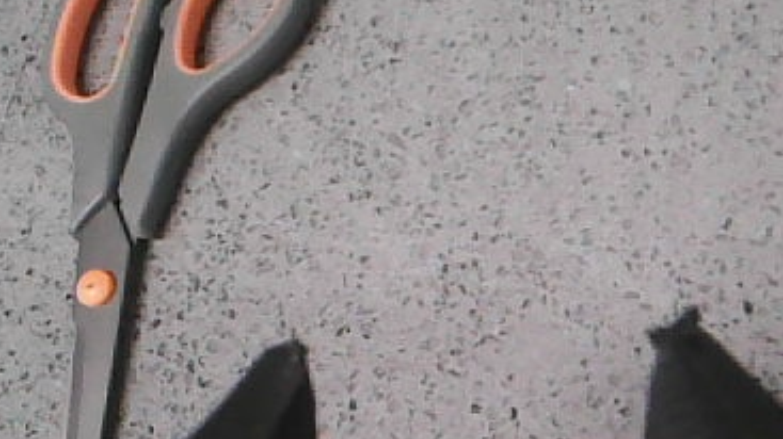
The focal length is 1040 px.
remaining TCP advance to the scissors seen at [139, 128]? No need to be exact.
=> 175 mm more.
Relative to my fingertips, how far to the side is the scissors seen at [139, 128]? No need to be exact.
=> Maybe 94 mm left.
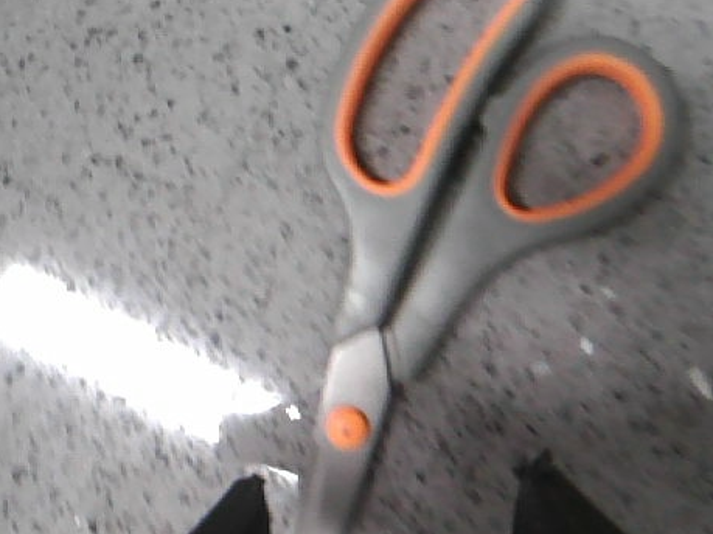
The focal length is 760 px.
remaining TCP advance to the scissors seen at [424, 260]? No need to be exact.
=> 74 mm more.
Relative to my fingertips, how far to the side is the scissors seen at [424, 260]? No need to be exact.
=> Maybe 7 mm right.
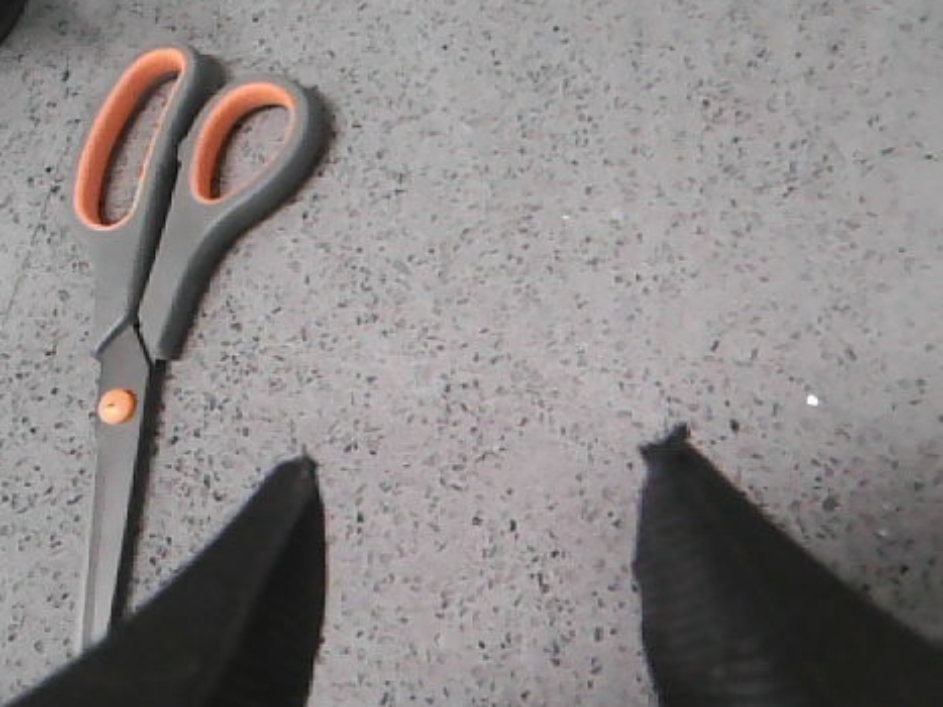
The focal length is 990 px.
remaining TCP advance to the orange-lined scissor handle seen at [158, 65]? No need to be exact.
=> 228 mm more.
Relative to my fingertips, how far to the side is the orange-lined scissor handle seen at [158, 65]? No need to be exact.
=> Maybe 104 mm left.
